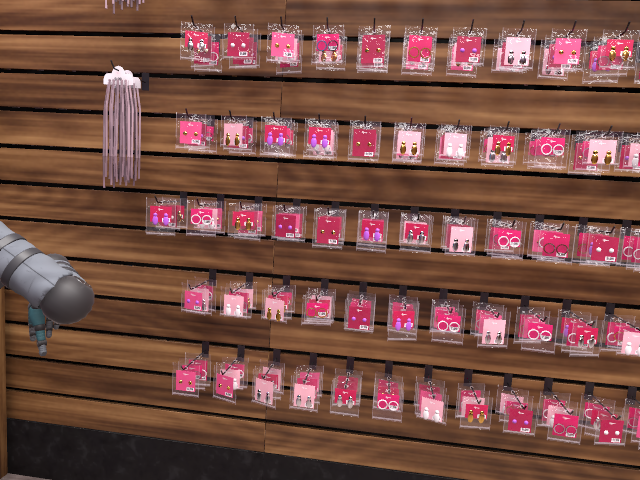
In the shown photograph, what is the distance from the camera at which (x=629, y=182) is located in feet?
3.805

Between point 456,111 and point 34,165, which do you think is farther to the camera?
point 34,165

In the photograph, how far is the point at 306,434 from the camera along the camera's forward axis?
1342 mm

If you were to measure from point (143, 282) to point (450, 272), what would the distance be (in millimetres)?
854

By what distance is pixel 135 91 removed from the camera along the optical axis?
120.1 centimetres

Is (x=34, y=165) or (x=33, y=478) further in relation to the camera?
(x=33, y=478)

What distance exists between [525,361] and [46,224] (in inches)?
54.55

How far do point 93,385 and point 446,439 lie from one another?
3.383 feet

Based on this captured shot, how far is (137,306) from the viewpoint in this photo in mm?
1371

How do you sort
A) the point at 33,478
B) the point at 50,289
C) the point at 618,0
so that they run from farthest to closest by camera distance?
1. the point at 33,478
2. the point at 618,0
3. the point at 50,289

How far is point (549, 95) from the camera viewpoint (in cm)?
116.3

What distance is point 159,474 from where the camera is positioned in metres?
1.414

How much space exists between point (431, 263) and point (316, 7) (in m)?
0.722

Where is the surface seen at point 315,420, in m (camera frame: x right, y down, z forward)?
(-0.013, 0.506, 1.334)

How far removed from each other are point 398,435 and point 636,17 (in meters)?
1.200

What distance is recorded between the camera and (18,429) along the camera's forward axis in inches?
57.65

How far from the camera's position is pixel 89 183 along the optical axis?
4.434ft

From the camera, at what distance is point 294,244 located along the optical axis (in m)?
1.289

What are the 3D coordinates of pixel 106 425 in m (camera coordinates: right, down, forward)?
(-0.640, 0.556, 1.426)

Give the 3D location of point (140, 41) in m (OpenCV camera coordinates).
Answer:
(-0.486, -0.537, 1.288)

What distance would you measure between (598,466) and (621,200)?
2.270 feet

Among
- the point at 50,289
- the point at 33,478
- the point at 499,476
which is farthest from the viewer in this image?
the point at 33,478

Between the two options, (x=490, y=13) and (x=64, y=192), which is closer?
(x=490, y=13)
